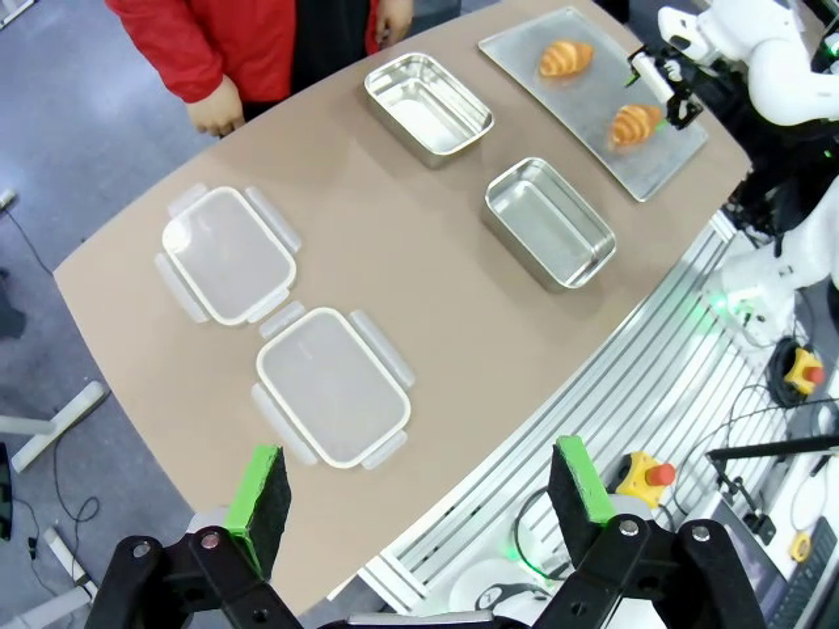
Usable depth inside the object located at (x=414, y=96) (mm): 51
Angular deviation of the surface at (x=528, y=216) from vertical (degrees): 89
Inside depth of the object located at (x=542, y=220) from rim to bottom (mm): 51
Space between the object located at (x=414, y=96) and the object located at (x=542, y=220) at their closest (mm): 64
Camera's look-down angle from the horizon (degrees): 73
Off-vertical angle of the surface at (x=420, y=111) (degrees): 89
